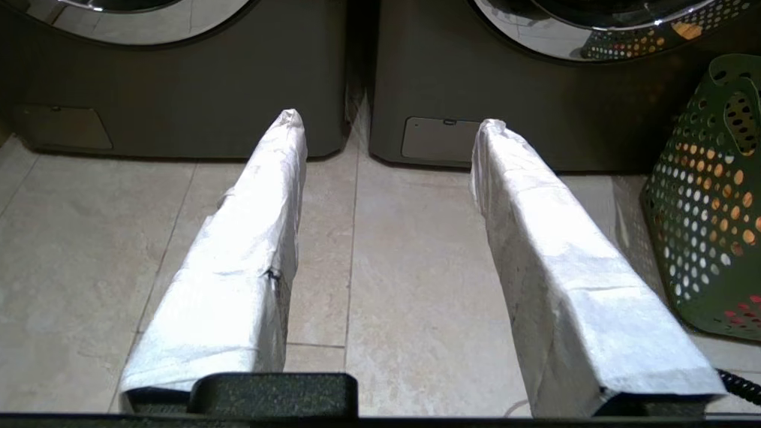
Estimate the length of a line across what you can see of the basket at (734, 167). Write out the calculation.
Physical span ≈ 45.1 cm
Edges: (734, 55), (734, 337)
Span in pixels = 337 - 55 = 282 px
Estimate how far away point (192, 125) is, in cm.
92.1
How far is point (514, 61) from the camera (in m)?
0.799
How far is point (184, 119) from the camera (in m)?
0.910
